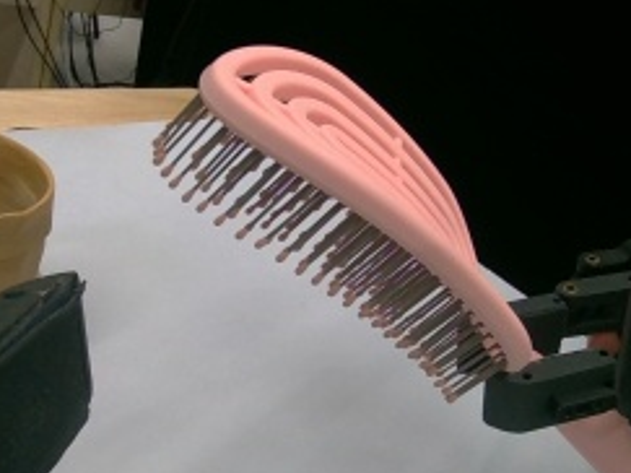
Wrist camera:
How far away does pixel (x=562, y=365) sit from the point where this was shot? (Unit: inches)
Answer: approx. 6.8 inches
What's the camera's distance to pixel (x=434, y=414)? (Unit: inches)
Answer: approx. 12.4 inches
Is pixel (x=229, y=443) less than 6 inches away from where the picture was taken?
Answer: no
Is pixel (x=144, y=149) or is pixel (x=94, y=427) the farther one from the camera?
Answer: pixel (x=144, y=149)
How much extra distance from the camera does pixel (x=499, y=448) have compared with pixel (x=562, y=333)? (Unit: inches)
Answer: approx. 4.2 inches
